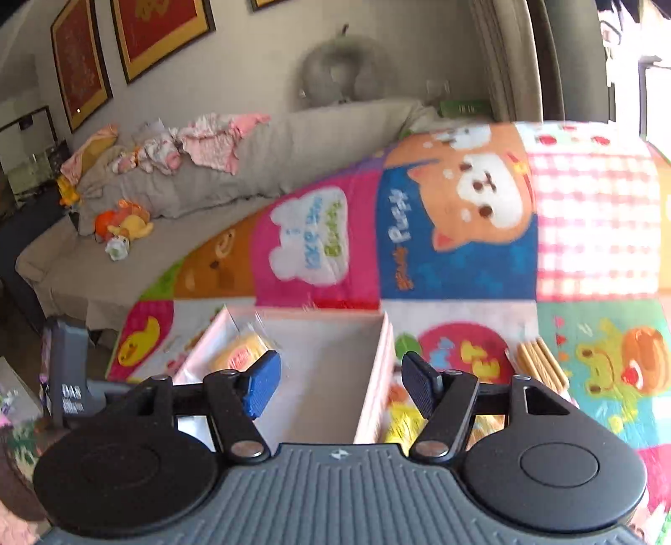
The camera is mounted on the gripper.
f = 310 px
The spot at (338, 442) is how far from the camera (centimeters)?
26.5

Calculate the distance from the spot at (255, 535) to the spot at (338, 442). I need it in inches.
10.1

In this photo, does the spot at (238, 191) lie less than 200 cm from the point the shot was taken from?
yes

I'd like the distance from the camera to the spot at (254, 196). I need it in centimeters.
114.2

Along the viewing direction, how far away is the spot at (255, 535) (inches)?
1.4

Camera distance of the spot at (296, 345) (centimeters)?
34.6

